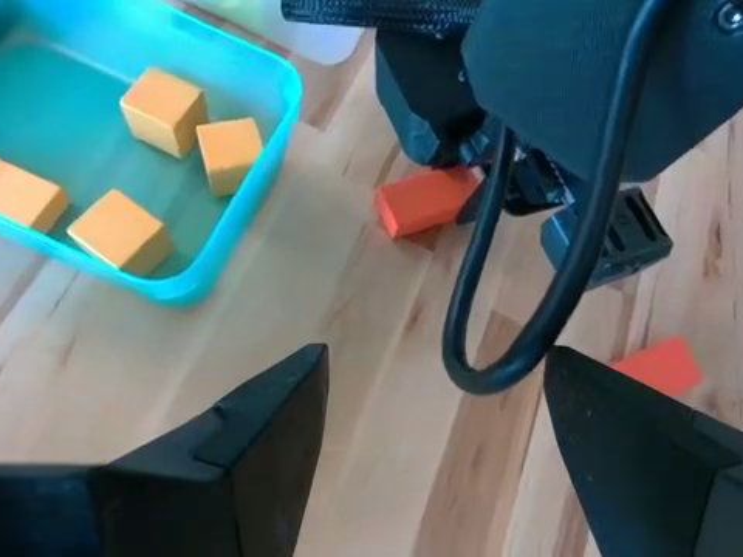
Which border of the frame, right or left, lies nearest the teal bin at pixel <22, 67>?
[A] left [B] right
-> A
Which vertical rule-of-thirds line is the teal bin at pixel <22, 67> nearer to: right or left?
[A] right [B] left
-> B
